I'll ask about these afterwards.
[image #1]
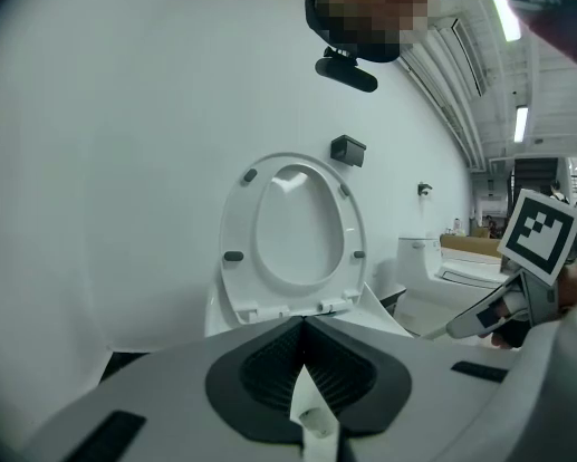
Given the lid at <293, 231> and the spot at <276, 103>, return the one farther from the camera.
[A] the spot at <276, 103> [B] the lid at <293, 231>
A
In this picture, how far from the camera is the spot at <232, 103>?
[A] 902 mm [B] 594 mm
B
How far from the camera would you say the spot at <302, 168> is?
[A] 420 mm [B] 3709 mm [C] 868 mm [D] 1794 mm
A
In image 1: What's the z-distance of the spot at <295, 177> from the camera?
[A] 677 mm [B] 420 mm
B
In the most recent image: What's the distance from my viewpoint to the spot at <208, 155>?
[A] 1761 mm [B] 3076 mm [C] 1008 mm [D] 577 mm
D
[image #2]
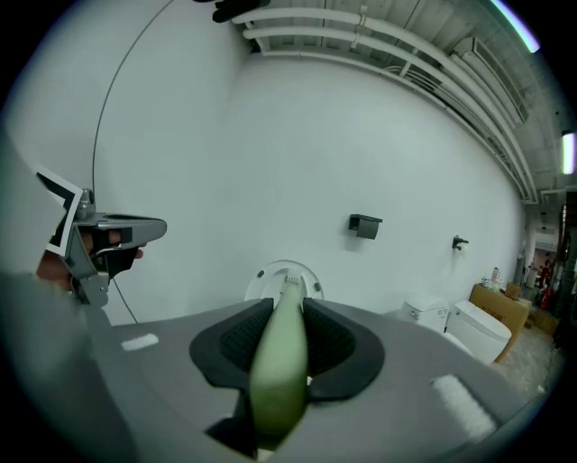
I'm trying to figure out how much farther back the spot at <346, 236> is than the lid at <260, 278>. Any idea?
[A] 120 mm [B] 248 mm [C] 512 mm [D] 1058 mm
B
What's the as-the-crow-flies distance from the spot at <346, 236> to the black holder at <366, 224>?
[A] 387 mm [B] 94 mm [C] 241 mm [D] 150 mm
D
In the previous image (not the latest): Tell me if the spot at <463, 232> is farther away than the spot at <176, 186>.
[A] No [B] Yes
B
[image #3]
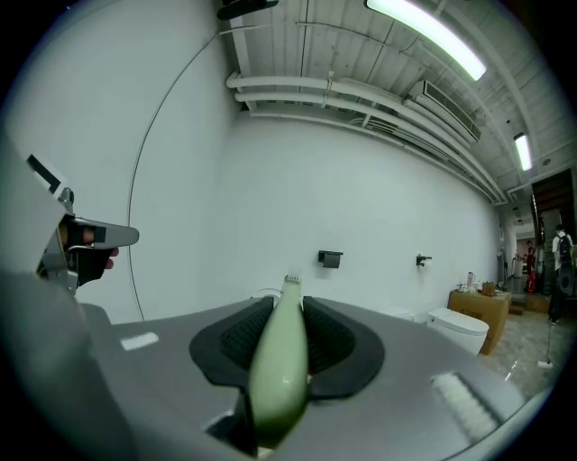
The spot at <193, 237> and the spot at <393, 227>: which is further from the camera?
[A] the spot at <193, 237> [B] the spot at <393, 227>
B
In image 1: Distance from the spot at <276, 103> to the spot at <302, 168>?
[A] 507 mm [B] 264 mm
A
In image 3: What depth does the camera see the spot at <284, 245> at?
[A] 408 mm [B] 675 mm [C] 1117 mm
C
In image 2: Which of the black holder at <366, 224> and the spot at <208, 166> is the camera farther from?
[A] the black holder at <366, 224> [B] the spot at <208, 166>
B
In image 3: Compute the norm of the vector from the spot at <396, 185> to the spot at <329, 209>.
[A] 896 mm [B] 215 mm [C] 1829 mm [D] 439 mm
A
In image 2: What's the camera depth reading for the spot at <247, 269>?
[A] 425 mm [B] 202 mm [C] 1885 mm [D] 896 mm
D
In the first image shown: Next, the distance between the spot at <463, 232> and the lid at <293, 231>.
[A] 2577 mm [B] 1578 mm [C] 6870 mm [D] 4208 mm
A
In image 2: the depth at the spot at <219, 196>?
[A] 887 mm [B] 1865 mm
A
